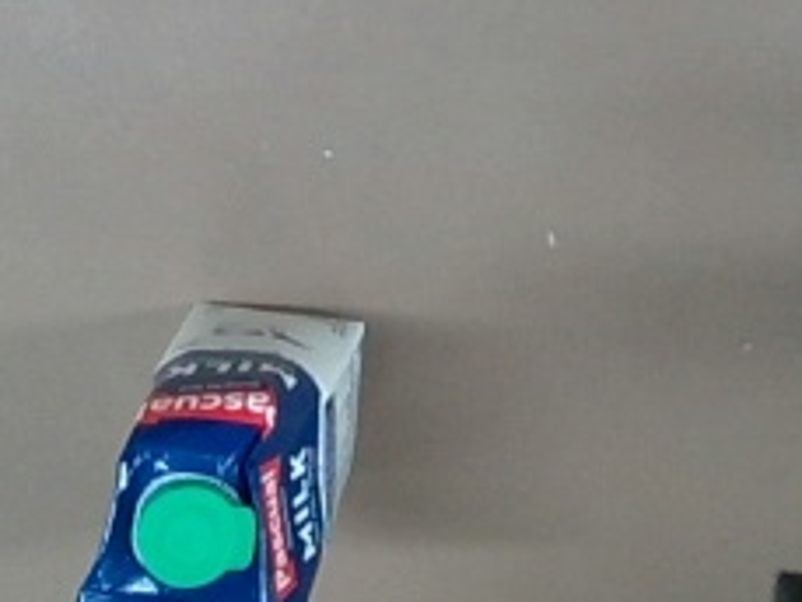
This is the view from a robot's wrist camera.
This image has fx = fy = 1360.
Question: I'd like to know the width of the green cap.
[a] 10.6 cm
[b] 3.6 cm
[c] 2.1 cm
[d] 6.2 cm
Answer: b

